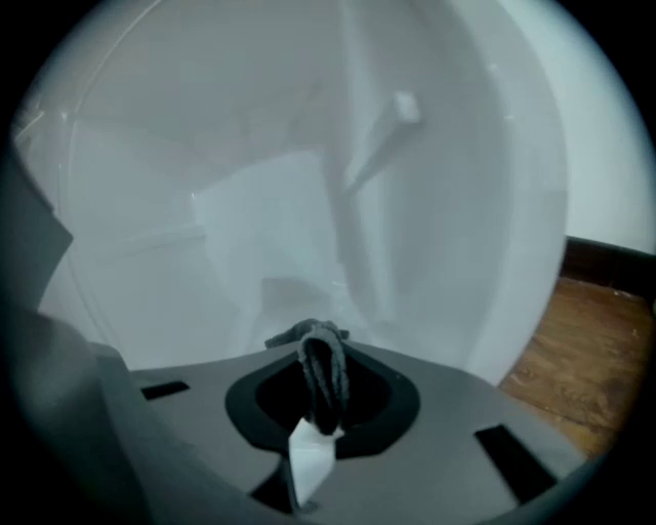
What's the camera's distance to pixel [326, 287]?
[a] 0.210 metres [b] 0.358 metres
[a]
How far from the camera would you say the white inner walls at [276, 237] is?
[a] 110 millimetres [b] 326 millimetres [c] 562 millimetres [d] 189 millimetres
[d]
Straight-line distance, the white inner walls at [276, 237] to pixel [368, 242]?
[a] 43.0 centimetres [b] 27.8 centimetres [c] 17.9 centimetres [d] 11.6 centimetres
[d]
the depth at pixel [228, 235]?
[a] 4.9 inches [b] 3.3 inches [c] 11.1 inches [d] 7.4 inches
[d]
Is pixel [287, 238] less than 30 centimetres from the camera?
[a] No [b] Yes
[b]
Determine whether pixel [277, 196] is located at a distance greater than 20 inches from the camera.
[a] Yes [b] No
[b]
